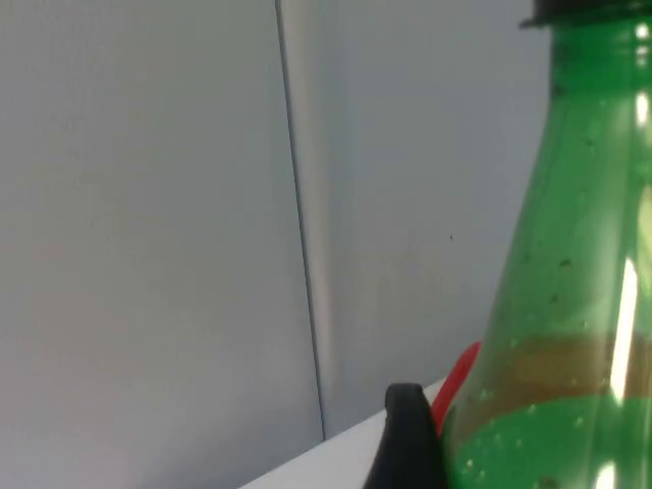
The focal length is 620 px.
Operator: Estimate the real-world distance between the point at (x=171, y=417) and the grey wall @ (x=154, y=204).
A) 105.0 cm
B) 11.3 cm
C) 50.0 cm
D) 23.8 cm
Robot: B)
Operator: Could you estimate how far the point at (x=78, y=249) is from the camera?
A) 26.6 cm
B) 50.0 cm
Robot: A)
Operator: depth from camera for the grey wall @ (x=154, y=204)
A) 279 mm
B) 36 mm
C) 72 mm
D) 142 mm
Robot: A)
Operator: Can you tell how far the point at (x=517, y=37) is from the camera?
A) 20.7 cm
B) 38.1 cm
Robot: B)
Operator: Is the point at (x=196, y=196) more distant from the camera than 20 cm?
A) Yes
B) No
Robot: A)
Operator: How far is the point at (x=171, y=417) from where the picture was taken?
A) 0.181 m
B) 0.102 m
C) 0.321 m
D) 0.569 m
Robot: C)
